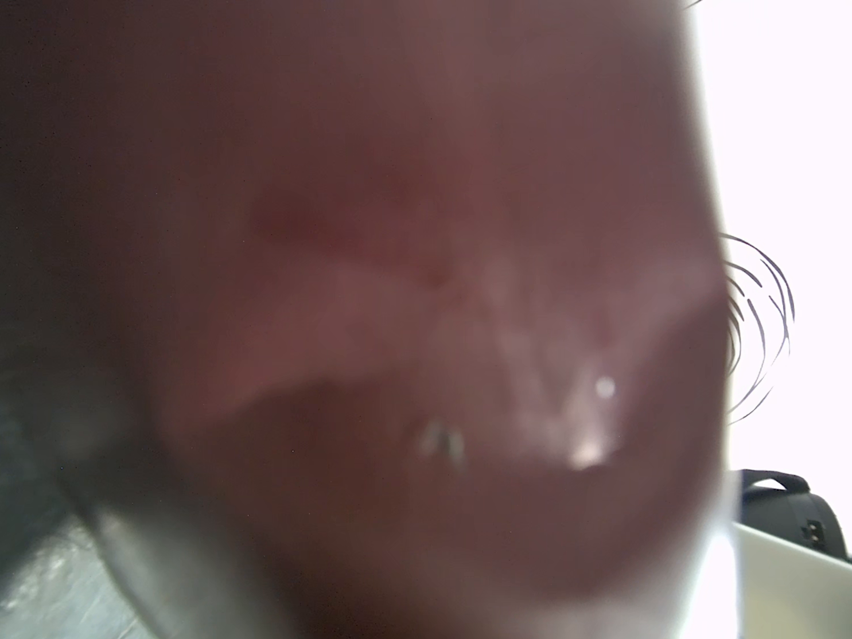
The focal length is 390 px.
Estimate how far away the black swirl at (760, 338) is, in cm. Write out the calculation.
Actual span ≈ 22.5 cm
Edges: (757, 247), (763, 401)
Span in the image = √((763 - 757)² + (401 - 247)²) = 154 px
Depth = focal length · actual span / span in the image = 390 · 22.5 / 154 = 57.0 cm
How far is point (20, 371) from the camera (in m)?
0.073
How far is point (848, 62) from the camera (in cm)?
45.4
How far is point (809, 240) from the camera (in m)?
0.514
